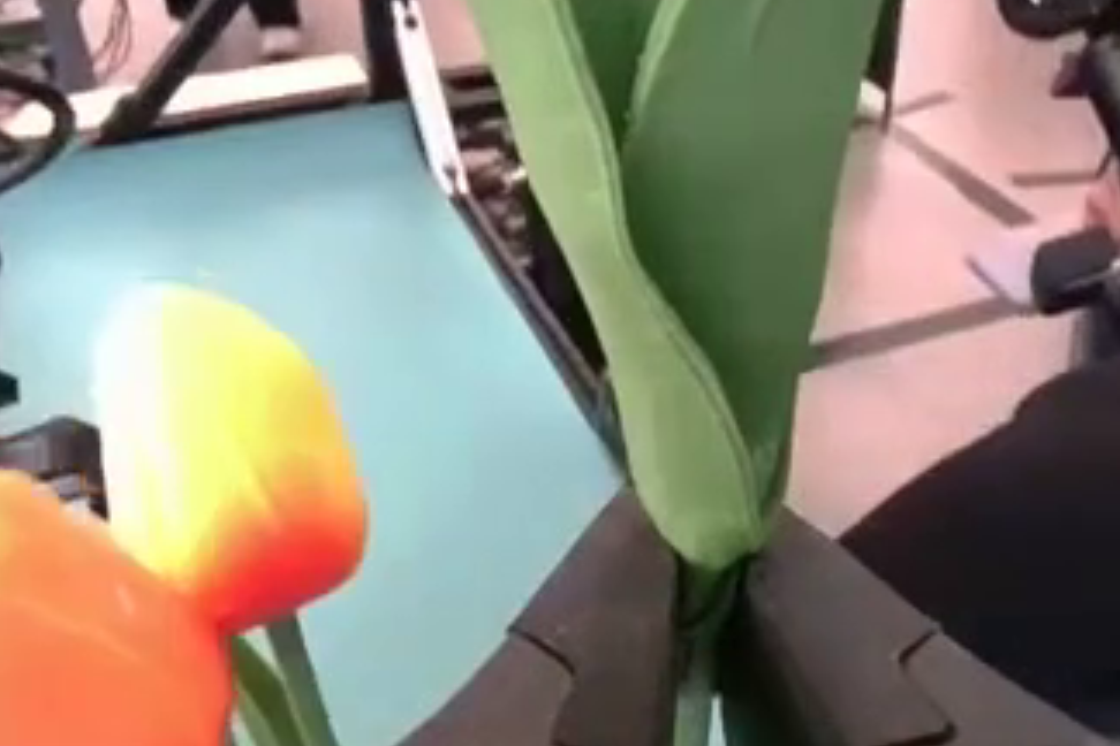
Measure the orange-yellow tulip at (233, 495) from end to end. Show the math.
True span ~ 4.5 cm
Endpoints: (168, 287), (273, 620)
Span in the image = sqrt((273 - 168)**2 + (620 - 287)**2) = 349 px
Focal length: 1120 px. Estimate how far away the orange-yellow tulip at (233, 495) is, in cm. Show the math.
Distance from the camera = focal length * true span / span in the image = 1120 * 4.5 / 349 = 14.4 cm
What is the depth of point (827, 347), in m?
2.112
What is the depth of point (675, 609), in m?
0.079
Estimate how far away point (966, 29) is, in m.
3.421
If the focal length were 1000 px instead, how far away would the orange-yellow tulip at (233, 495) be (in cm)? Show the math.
Distance from the camera = focal length * true span / span in the image = 1000 * 4.5 / 349 = 12.9 cm
